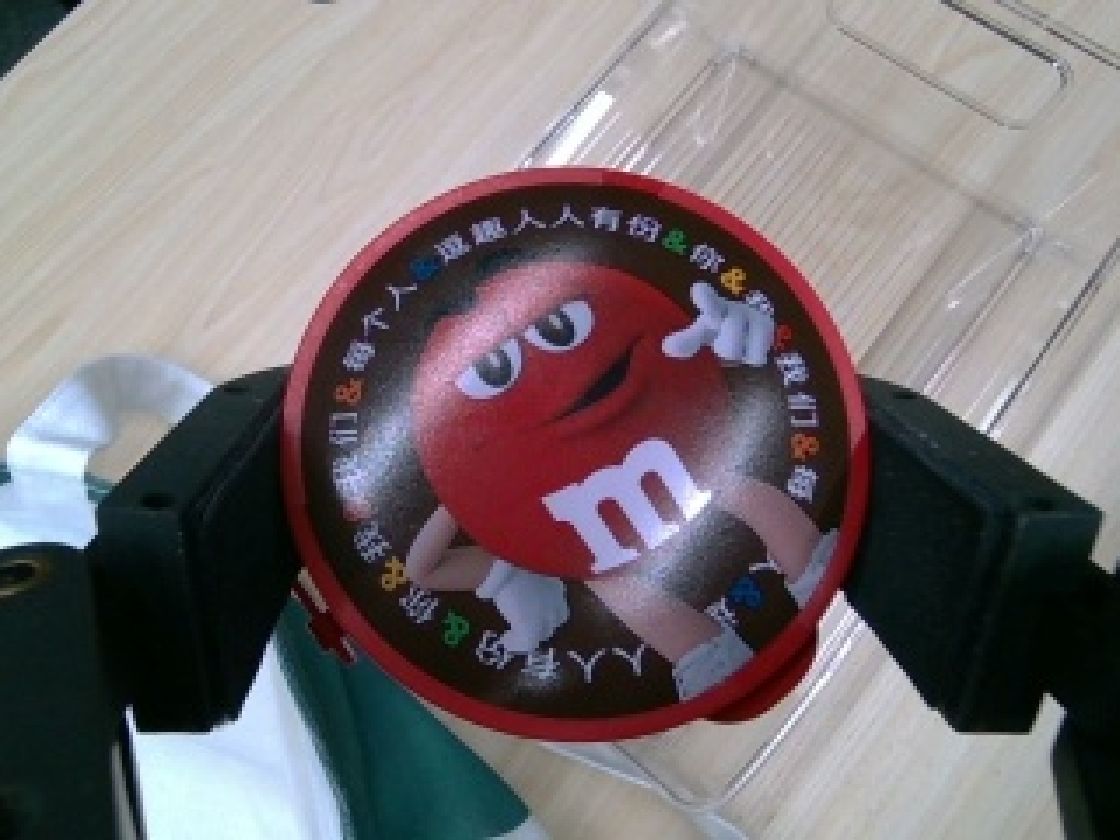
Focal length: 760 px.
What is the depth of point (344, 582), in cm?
7.2
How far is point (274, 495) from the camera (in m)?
0.082
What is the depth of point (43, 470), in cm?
22.0
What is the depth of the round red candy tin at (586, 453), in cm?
7.5
